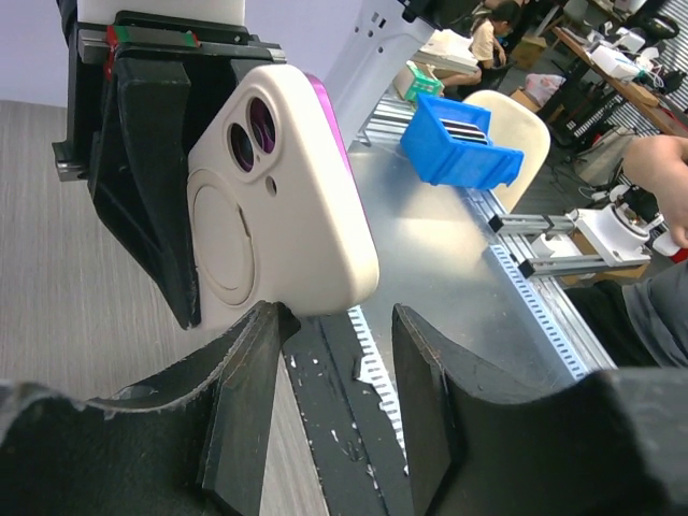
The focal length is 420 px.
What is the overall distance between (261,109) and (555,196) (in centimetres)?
332.6

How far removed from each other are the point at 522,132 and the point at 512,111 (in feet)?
0.265

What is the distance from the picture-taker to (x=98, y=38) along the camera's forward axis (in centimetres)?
14.2

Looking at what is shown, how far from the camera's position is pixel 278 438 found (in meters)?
0.436

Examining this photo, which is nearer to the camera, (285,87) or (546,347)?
(285,87)

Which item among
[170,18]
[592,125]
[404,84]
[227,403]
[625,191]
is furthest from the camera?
[592,125]

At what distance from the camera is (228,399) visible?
78mm

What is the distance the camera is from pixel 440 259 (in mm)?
723

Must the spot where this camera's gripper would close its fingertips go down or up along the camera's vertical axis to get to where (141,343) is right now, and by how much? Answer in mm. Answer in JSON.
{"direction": "down", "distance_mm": 69}

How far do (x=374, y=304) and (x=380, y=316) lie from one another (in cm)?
2.0

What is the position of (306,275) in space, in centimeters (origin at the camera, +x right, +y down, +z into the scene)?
(-1.1, 0.4, 12.2)

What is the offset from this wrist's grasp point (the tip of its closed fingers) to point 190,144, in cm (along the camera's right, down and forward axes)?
(-6.4, -6.8, 3.3)

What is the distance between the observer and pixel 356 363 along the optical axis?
525 mm

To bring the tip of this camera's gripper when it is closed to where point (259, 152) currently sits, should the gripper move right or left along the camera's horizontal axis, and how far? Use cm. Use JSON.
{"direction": "left", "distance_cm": 2.1}

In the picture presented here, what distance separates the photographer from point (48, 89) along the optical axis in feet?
1.972

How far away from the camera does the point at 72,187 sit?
52.3 cm

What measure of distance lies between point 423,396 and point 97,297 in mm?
457

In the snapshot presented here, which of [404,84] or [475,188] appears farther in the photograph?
[404,84]

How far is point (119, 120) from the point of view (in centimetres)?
16.1

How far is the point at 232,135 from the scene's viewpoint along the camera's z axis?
0.132 m

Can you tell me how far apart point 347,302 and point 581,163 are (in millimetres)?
4082

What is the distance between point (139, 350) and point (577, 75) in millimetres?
3739

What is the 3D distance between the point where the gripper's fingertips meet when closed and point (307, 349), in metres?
0.378

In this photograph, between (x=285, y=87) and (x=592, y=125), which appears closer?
(x=285, y=87)

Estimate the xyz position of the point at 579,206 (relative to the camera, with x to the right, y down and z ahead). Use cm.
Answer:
(174.3, -39.6, 310.8)

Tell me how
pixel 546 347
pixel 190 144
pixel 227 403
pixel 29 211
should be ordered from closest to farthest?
1. pixel 227 403
2. pixel 190 144
3. pixel 29 211
4. pixel 546 347

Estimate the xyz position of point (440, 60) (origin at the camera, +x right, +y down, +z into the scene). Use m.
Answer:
(0.290, -0.609, 1.280)
